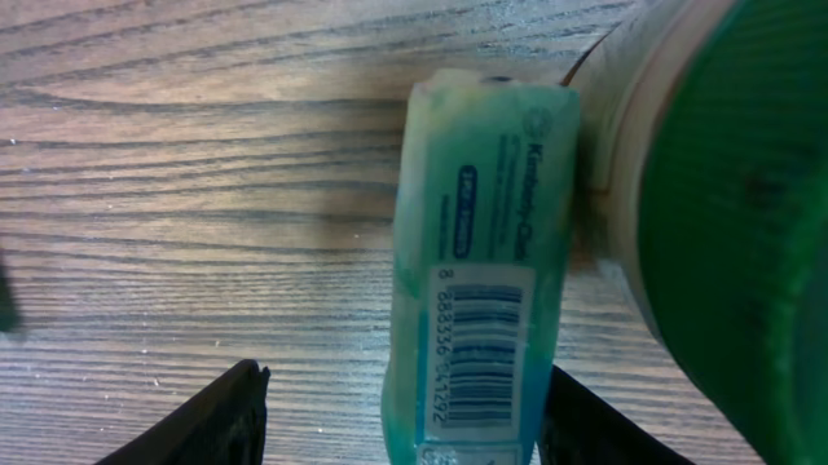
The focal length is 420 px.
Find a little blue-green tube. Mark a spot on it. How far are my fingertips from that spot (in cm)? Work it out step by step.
Where the fingertips would meet: pixel (409, 384), depth ~ 9.5 cm
Little blue-green tube: pixel (487, 175), depth ~ 5.9 cm
Forward = object depth - fingertip depth = 5.9 - 9.5 = -3.6 cm
Right of the fingertips ~ 1.1 cm
Down from the fingertips ~ -4.3 cm
Distance = sqrt(forward**2 + right**2 + down**2) = sqrt((-3.6)**2 + 1.1**2 + (-4.3)**2) = 5.7 cm
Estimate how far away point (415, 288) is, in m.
0.063
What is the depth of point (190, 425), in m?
0.065
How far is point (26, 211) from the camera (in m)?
0.132
